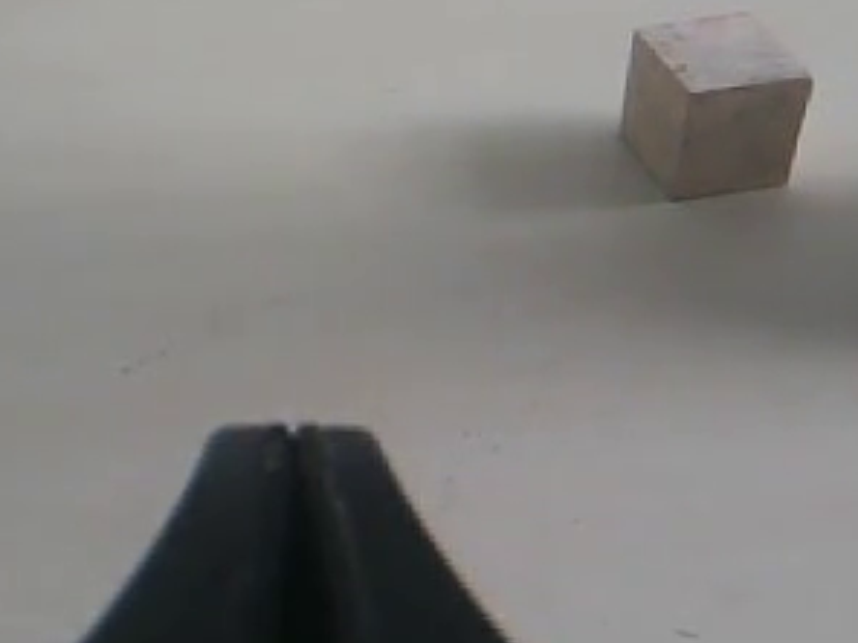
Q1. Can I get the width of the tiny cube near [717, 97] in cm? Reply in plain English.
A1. The estimated width of the tiny cube near [717, 97] is 5.5 cm.

